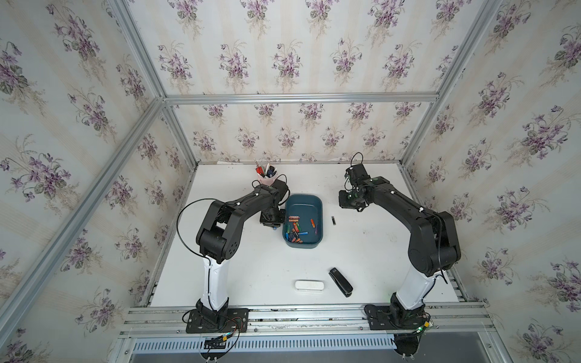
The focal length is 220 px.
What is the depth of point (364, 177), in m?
0.75
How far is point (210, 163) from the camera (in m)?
1.25
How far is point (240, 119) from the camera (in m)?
1.07
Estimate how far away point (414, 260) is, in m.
0.53
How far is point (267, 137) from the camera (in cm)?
115.1
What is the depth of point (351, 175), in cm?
77.3
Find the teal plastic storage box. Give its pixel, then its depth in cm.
(310, 220), 98.7 cm
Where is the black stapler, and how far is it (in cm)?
(340, 282), 79.3 cm
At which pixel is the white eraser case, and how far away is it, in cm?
(310, 285), 79.0 cm
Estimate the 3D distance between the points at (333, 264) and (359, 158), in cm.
64.6
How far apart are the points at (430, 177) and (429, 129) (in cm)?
23.2
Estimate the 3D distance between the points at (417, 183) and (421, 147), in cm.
19.3
